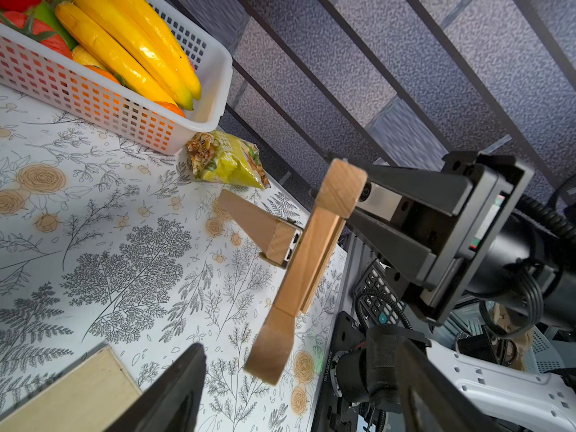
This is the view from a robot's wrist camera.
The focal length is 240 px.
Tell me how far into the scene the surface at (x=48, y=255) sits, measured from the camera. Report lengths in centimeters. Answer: About 26.5 cm from the camera.
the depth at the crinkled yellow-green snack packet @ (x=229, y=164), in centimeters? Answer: It's 41.3 cm away.
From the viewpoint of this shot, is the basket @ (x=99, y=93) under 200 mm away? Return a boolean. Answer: False
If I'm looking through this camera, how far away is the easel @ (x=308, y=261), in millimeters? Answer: It's roughly 121 mm from the lens.
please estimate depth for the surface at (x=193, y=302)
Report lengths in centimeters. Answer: The depth is 32.3 cm.
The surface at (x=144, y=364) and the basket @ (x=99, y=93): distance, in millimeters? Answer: Roughly 300 mm.
